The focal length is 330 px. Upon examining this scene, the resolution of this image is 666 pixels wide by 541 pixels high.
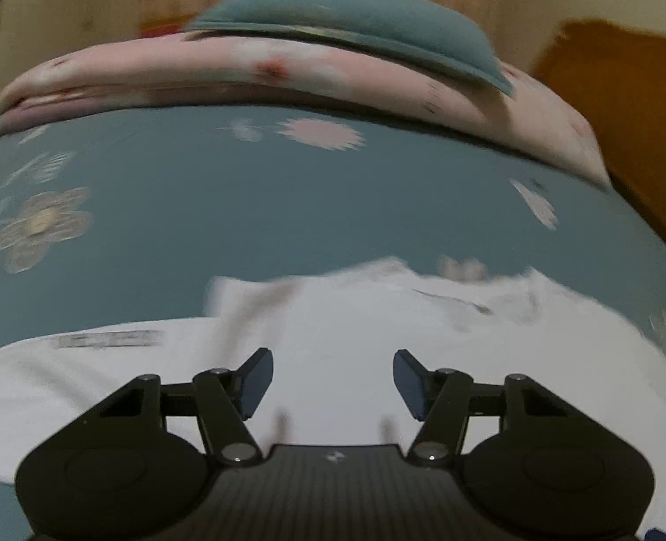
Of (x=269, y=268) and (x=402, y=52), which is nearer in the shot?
(x=269, y=268)

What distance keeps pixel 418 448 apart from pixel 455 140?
2.254 feet

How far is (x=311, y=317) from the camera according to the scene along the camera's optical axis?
0.826 feet

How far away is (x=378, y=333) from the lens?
0.25 metres

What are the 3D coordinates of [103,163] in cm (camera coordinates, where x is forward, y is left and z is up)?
(40.5, 36.2, 17.1)

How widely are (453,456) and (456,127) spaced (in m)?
0.71

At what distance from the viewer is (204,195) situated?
362mm

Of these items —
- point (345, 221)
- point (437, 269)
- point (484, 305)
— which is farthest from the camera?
point (345, 221)

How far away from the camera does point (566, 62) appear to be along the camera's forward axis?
89.6 cm

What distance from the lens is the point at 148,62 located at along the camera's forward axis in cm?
53.6

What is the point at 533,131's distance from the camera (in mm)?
604

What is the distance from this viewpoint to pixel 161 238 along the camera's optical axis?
11.78 inches

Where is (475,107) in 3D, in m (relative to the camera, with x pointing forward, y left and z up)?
(0.583, -0.299, 0.345)

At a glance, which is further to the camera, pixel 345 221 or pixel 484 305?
pixel 345 221

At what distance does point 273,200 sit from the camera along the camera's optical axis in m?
0.37

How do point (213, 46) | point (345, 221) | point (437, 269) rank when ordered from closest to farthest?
1. point (437, 269)
2. point (345, 221)
3. point (213, 46)

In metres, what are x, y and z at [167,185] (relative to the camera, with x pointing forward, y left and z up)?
(0.371, 0.211, 0.109)

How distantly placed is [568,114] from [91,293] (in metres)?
1.04

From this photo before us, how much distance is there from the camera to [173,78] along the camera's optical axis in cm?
56.7

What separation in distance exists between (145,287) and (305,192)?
0.710 ft

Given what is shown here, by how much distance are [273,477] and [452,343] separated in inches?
8.74

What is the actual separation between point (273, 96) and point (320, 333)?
0.57 metres

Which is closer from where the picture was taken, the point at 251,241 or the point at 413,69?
the point at 251,241
